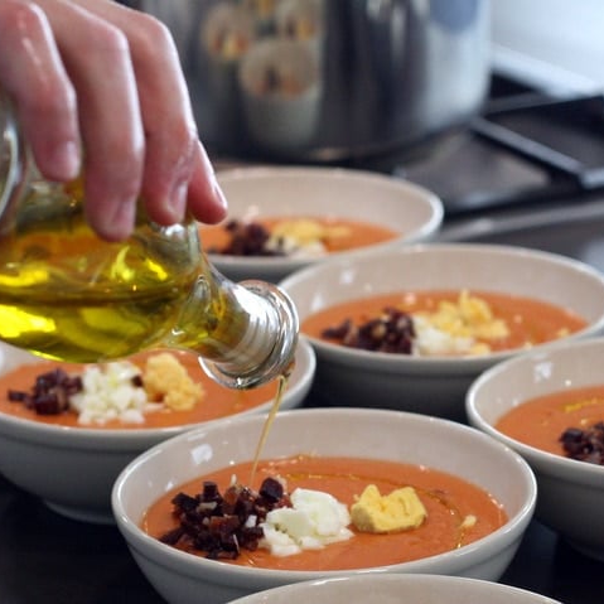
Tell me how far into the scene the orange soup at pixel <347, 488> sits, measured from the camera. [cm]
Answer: 90.1
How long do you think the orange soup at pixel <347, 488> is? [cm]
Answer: 13.3
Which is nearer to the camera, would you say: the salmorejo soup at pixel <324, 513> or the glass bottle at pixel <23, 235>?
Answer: glass bottle
